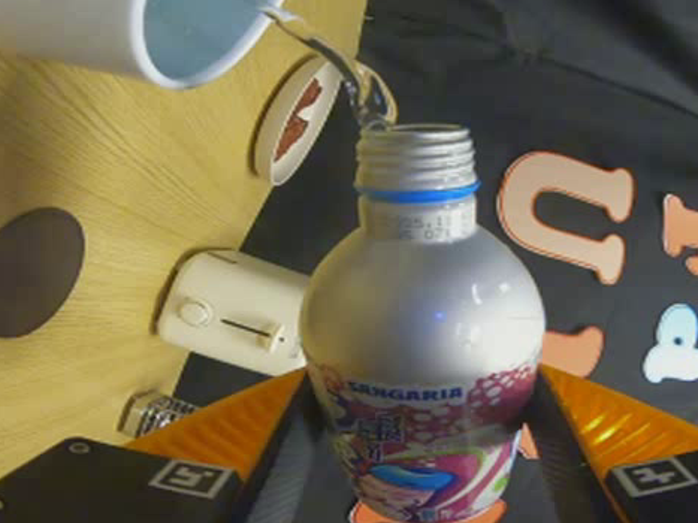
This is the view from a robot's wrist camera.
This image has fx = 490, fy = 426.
Operator: Does the bottle at (422, 311) fit in 3 in of space side to side?
Robot: Yes.
